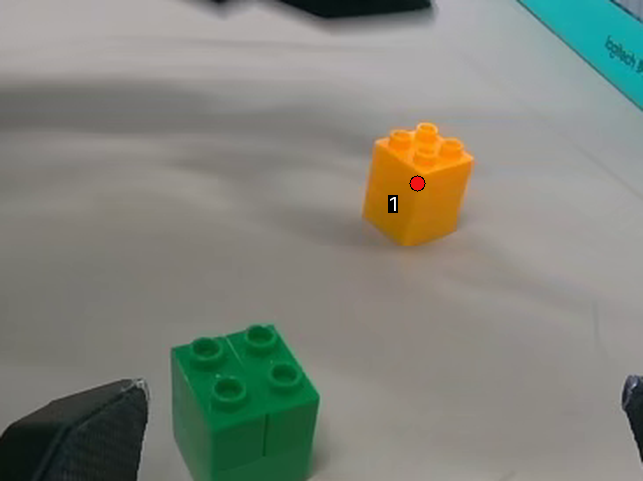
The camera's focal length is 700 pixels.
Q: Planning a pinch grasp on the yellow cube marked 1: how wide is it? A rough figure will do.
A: 4 cm
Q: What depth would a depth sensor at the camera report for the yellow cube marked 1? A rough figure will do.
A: 26 cm
